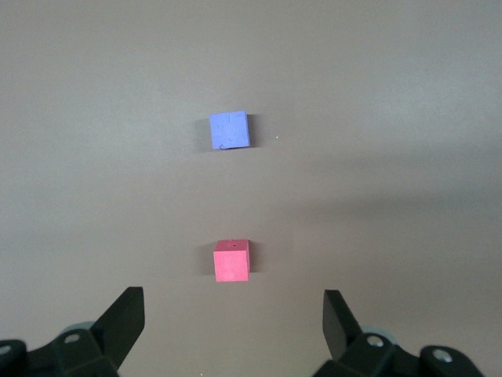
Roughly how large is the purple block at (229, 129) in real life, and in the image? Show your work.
Real span: about 6.1 cm
Opposite edges: (211, 132), (247, 128)
Span in pixels = sqrt((247 - 211)^2 + (132 - 128)^2) = 36 px
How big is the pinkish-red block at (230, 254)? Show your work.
Real span: about 7.8 cm
Opposite edges: (230, 239), (232, 280)
Span in pixels = sqrt((232 - 230)^2 + (280 - 239)^2) = 41 px
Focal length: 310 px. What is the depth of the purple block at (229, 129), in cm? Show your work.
Distance = focal length * real span / span in pixels = 310 * 6.1 / 36 = 52.5 cm
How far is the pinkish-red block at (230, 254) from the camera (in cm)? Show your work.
Distance = focal length * real span / span in pixels = 310 * 7.8 / 41 = 59.0 cm
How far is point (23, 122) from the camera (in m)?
0.578
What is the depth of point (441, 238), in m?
0.590
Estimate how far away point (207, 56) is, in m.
0.547
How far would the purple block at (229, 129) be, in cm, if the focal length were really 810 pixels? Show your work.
Distance = focal length * real span / span in pixels = 810 * 6.1 / 36 = 137.2 cm
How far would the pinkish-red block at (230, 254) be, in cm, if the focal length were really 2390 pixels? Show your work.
Distance = focal length * real span / span in pixels = 2390 * 7.8 / 41 = 454.7 cm
